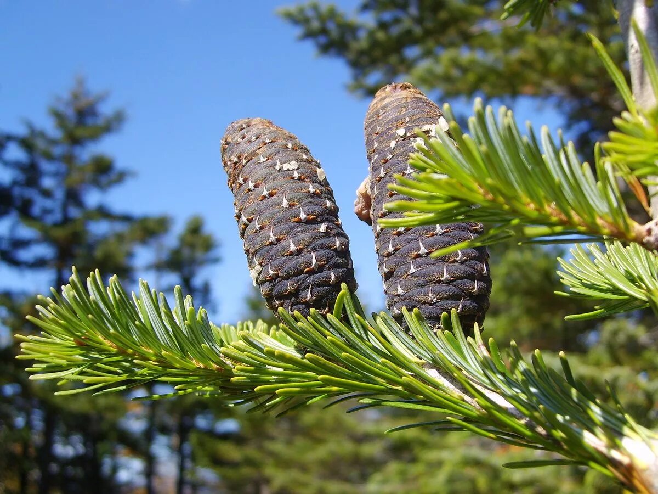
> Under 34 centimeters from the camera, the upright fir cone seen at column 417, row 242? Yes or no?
Yes
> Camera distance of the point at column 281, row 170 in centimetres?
26.3 centimeters
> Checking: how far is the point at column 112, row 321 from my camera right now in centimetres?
23.6 centimeters
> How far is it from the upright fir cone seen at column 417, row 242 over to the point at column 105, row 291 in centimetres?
9.5 centimeters
